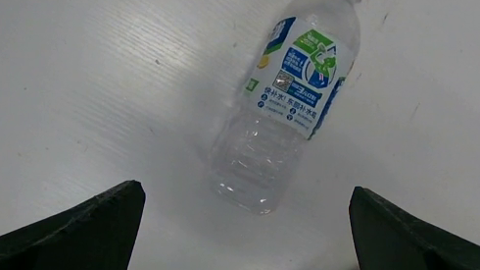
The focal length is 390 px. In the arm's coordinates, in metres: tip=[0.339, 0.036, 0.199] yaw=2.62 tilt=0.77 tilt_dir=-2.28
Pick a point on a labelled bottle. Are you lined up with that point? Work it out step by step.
Labelled bottle: pixel (303, 68)
Spot straight below the gripper: (220, 147)
Gap right in the picture ≈ 0.055 m
Gap up in the picture ≈ 0.056 m
Picture right, in the arm's axes = (cos(yaw), sin(yaw)) = (cos(2.62), sin(2.62)) = (-0.867, 0.498)
Picture up, in the arm's axes = (-sin(yaw), cos(yaw)) = (-0.498, -0.867)
Move = gap right * picture right + gap up * picture up = 0.055 * (-0.867, 0.498) + 0.056 * (-0.498, -0.867) = (-0.076, -0.021) m
New position = tip + move = (0.339, 0.036) + (-0.076, -0.021) = (0.263, 0.015) m
Length of the move = sqrt((-0.076)^2 + (-0.021)^2) = 0.079 m
Lined up (within 0.02 m)? 0.079 >= 0.02, so no
